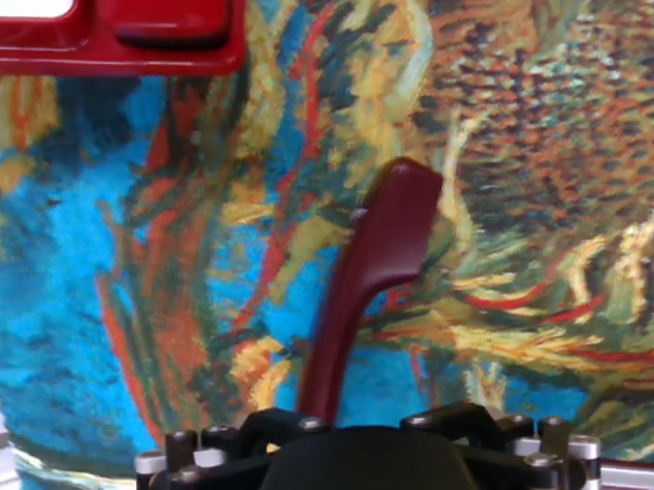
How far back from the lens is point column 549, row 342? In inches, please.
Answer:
Approx. 11.9 inches
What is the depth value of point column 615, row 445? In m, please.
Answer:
Approx. 0.302 meters
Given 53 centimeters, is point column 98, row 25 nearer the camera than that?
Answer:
Yes
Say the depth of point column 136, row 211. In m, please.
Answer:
Approx. 0.306 meters
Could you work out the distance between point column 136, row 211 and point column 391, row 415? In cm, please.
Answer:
Approx. 16.0 centimeters
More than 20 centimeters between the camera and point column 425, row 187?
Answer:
Yes
